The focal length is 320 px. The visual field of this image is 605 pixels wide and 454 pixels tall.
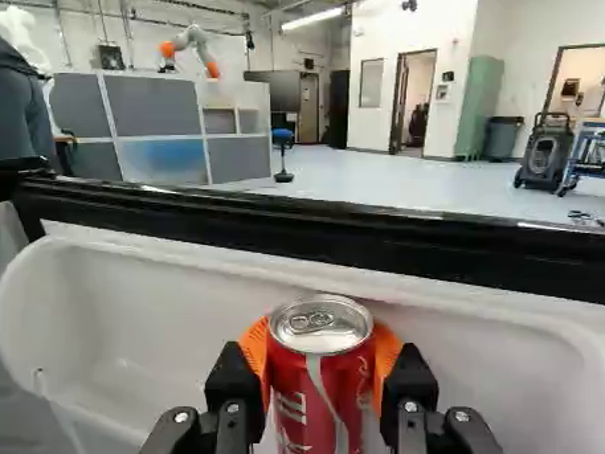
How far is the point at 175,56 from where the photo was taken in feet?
12.607

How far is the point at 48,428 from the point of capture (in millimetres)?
348

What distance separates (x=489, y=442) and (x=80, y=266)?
0.316 meters

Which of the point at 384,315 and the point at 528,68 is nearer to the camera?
the point at 384,315

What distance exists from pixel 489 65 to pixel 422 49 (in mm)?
1344

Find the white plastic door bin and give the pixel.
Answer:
(126, 311)

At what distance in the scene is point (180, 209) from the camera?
22.7 centimetres

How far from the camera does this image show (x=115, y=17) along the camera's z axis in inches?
292.74

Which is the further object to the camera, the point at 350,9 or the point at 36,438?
the point at 350,9

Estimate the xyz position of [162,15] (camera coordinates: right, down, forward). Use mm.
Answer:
(-3012, -4527, 7829)

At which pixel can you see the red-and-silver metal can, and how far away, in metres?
[321,409], 0.145 metres

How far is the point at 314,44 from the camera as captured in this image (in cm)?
861.7

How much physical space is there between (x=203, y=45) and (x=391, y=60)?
5079 mm

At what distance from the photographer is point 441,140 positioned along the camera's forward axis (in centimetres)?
690.6

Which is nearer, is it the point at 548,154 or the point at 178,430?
the point at 178,430

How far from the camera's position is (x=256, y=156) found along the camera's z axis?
14.244ft

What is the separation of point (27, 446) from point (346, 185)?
4518 millimetres

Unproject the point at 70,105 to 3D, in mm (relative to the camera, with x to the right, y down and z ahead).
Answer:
(-1964, -1013, 3011)

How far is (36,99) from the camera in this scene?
1899mm
